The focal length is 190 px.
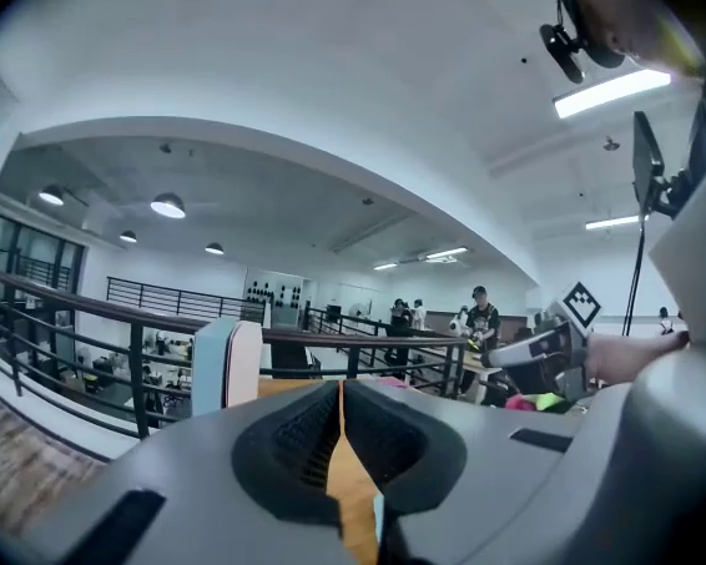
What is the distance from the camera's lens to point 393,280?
18.534 ft

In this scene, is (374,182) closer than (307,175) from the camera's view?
Yes

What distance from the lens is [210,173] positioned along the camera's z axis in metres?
2.49

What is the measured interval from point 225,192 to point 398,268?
4867 millimetres

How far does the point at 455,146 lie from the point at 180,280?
6.51m

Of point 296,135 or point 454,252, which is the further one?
point 454,252

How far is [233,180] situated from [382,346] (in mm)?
3597

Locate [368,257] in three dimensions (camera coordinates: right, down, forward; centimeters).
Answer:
(47.5, -75.6, 566.3)

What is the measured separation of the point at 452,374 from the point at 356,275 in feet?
13.81

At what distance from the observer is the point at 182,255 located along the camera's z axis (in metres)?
4.00

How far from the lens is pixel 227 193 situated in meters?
3.12

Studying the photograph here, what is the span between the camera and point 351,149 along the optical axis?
114.5 cm

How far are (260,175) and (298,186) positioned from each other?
70.5 cm

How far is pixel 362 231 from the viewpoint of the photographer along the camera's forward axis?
15.602 ft

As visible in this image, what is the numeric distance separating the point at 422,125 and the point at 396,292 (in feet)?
14.63

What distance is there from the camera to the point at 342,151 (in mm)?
1107

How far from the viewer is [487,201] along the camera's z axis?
211.4cm

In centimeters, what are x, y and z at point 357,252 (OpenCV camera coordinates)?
(13.6, -90.5, 563.5)

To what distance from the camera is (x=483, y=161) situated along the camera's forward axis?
2.26 metres

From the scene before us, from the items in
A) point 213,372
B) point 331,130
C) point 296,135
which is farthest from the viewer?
point 331,130

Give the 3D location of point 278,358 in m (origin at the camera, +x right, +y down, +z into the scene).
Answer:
(-1.537, 1.597, 3.568)

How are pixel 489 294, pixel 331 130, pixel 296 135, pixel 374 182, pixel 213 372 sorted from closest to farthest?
pixel 213 372 → pixel 296 135 → pixel 331 130 → pixel 374 182 → pixel 489 294

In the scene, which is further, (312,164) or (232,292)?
(232,292)
